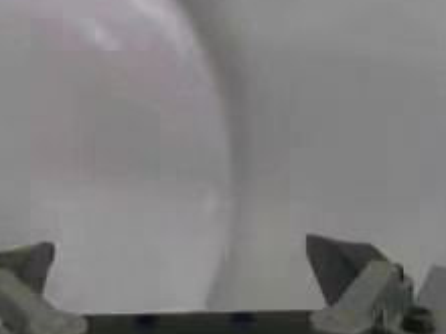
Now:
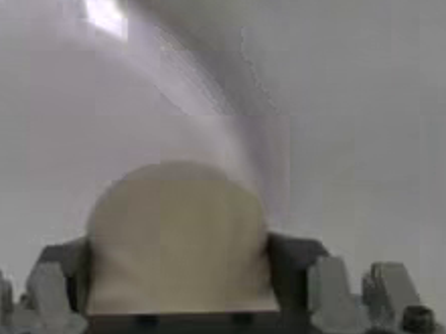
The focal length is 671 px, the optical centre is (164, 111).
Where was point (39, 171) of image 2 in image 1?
[6, 122]
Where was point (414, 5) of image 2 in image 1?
out of view
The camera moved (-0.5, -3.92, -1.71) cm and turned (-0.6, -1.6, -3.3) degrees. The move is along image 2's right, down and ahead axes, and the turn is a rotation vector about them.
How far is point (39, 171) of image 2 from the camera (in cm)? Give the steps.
Same point in image 1: (6, 122)
Lens distortion: small
Corrected for the turn = (6, 122) rotated by (0.6, 1.6, 3.3) degrees = (25, 106)
Parallax in y = 106 - 171 = -65 px
Pixels from centre = 106 - 111 = -5 px
Depth = (focal length × move down - pixels from centre × move ahead) / parallax = (671 × (-3.92) - (-5) × (-1.71)) / (-65) = (-2630.32 - 8.55) / (-65) = -2638.87 / (-65) = 40.6 cm
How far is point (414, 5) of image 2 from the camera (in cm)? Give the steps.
Same point in image 1: out of view, so can't triangulate
Depth by eye ≈ 45.4 cm
